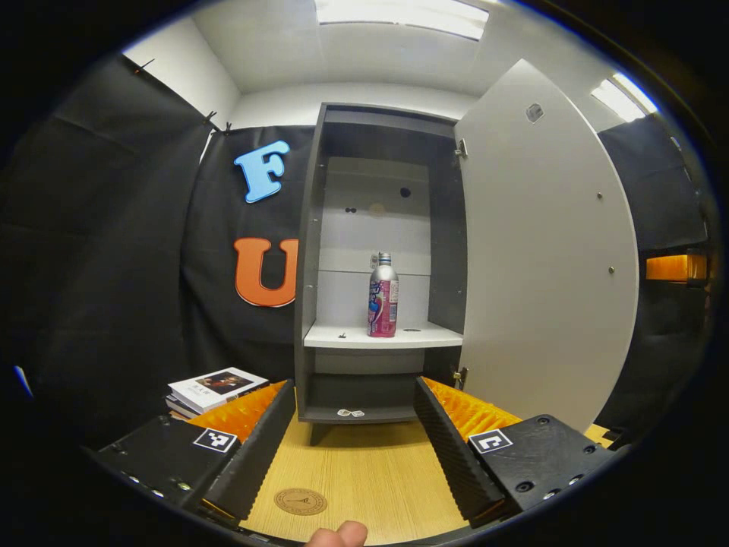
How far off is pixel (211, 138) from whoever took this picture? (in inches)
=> Roughly 35.4 in from the viewpoint.
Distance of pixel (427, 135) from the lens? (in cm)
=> Looks like 52.8 cm.
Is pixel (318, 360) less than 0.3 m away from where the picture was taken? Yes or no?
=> No.
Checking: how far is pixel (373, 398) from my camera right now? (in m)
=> 0.519 m, roughly.
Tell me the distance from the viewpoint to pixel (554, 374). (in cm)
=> Close to 21.5 cm.
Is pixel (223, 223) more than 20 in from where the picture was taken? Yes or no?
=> Yes.
